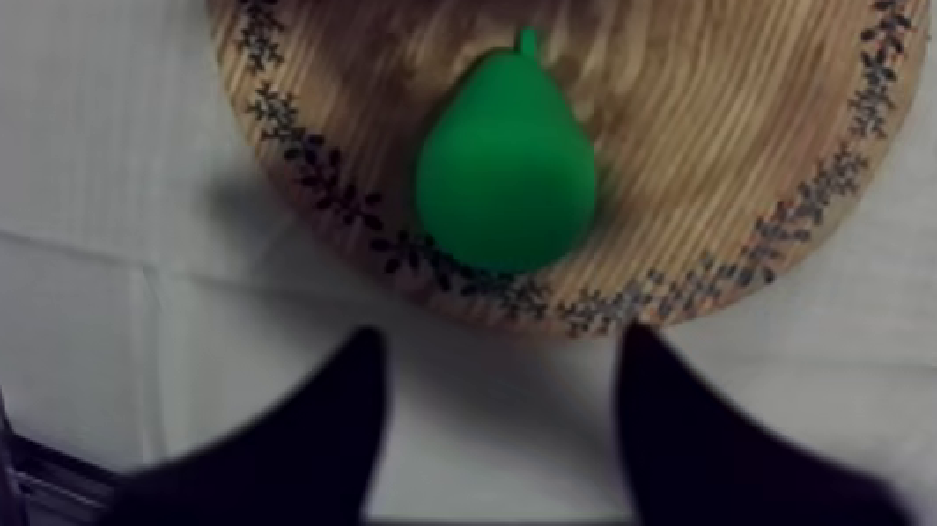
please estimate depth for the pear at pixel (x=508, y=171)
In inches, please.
Roughly 8.8 in.

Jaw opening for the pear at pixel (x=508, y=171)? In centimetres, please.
About 6.2 cm across.

